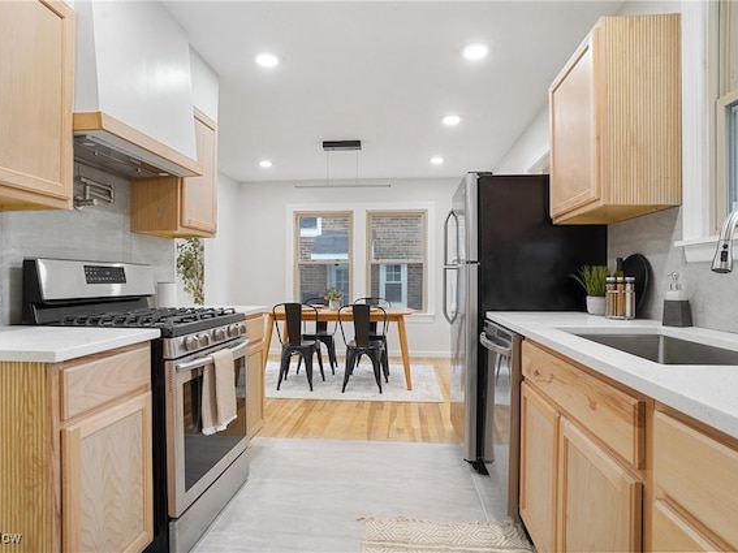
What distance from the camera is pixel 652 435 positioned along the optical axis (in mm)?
903

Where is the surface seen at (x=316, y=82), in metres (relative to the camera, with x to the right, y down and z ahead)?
(-0.38, -1.41, 3.22)

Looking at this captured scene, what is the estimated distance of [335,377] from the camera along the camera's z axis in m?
4.97

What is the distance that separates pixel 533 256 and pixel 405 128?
2.20 meters

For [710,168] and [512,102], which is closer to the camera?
[710,168]

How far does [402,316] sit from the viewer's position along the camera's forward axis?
473 cm

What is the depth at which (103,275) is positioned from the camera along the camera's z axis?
225 centimetres

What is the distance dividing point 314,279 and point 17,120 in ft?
16.7

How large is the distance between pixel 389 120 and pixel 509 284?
2155 mm

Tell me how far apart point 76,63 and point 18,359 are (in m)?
1.22

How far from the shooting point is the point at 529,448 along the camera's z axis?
178 cm

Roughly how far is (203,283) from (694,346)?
4.80 metres

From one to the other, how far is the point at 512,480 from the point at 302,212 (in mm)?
5152

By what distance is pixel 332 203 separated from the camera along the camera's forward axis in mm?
6434

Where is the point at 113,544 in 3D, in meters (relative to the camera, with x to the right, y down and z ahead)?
(-0.84, 0.88, 1.45)

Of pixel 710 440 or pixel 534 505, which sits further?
pixel 534 505

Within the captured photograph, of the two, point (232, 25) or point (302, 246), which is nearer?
point (232, 25)

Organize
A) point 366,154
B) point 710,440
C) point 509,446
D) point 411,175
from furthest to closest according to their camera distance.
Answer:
1. point 411,175
2. point 366,154
3. point 509,446
4. point 710,440

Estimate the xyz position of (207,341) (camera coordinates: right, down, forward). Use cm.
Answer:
(-72, 29, 197)

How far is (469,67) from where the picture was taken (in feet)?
9.77

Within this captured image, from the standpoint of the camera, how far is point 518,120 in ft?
13.1

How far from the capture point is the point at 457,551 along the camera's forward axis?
184 cm

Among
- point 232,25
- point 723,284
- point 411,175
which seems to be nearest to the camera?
point 723,284
